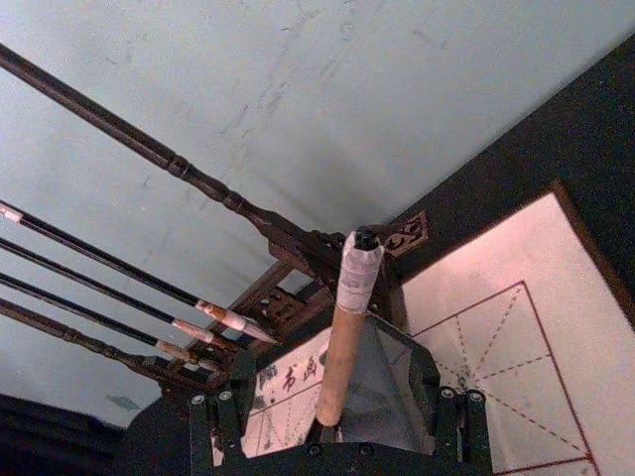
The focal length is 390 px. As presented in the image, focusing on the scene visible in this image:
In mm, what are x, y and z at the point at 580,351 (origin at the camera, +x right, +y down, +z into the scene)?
(133, 57, 194)

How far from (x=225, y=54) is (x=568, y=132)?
0.258 metres

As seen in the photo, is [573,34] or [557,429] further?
[573,34]

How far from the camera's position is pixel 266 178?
0.384 meters

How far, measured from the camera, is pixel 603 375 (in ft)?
0.594

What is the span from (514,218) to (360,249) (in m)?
0.172

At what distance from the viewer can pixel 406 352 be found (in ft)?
0.806

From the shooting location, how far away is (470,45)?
11.23 inches

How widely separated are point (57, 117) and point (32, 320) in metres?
0.190

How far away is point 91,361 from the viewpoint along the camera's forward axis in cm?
69.6

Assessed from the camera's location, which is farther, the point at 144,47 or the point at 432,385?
the point at 144,47

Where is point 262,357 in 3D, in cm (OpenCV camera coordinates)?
(-6.4, 14.6, 47.7)

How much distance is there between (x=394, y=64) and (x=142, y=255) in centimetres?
36.2

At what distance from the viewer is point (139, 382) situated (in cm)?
74.4

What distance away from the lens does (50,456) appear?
831 mm

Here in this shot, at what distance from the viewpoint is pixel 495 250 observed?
0.267m

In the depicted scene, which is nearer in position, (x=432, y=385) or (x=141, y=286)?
(x=432, y=385)

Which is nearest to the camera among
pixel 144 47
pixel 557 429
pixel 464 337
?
pixel 557 429

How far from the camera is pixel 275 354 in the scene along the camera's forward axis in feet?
1.485

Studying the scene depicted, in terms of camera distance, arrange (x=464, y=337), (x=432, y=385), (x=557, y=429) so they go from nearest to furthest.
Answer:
1. (x=432, y=385)
2. (x=557, y=429)
3. (x=464, y=337)

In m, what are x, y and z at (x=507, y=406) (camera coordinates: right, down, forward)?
(0.104, 0.091, 0.209)

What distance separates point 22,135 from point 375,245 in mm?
386

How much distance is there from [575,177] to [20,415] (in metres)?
1.069
